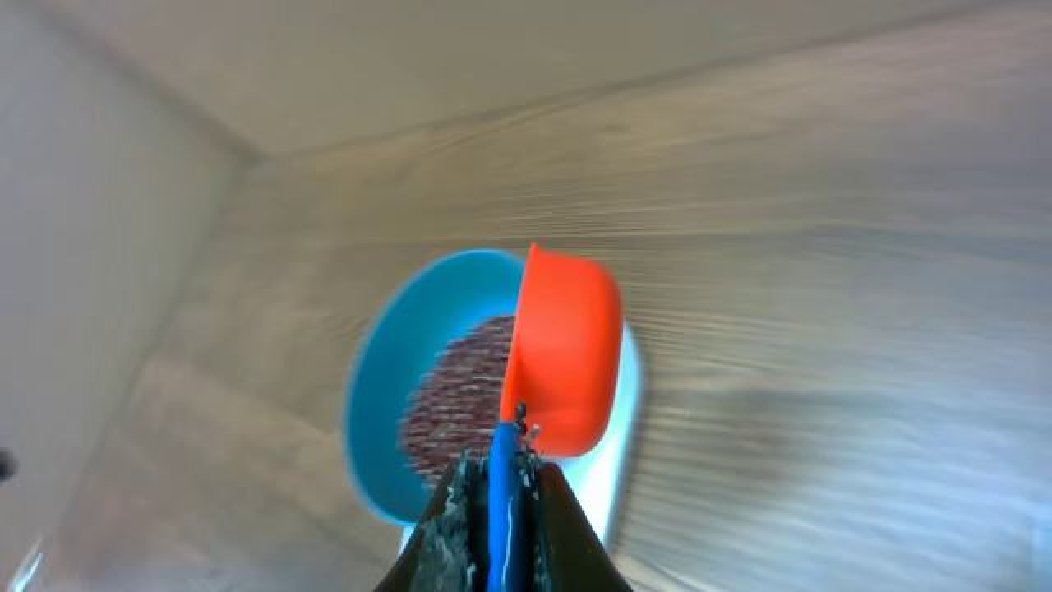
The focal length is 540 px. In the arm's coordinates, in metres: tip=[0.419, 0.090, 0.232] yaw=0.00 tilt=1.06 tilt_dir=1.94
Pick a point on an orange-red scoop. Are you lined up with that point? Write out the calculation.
Orange-red scoop: at (561, 377)
Spot straight below the gripper: (775, 560)
Error right in the image ≈ -0.007 m
Error up in the image ≈ 0.033 m
Image right, in the arm's axes = (cos(yaw), sin(yaw)) = (cos(0.00), sin(0.00)) = (1.000, 0.000)
Image up, in the arm's axes = (-sin(yaw), cos(yaw)) = (0.000, 1.000)
Move = error right * image right + error up * image up = -0.007 * (1.000, 0.000) + 0.033 * (0.000, 1.000) = (-0.007, 0.033) m
Goal = tip + move = (0.419, 0.090) + (-0.007, 0.033) = (0.412, 0.123) m
Distance to move = sqrt((-0.007)^2 + 0.033^2) = 0.034 m
Lined up (within 0.02 m)? 0.034 >= 0.02, so no
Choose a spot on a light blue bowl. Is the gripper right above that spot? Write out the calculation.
Light blue bowl: at (462, 290)
Spot straight below the gripper: (775, 560)
Error right in the image ≈ -0.158 m
Error up in the image ≈ 0.171 m
Image right, in the arm's axes = (cos(yaw), sin(yaw)) = (cos(0.00), sin(0.00)) = (1.000, 0.000)
Image up, in the arm's axes = (-sin(yaw), cos(yaw)) = (0.000, 1.000)
Move = error right * image right + error up * image up = -0.158 * (1.000, 0.000) + 0.171 * (0.000, 1.000) = (-0.158, 0.171) m
Goal = tip + move = (0.419, 0.090) + (-0.158, 0.171) = (0.261, 0.261) m
Distance to move = sqrt((-0.158)^2 + 0.171^2) = 0.233 m
Lined up (within 0.02 m)? 0.233 >= 0.02, so no
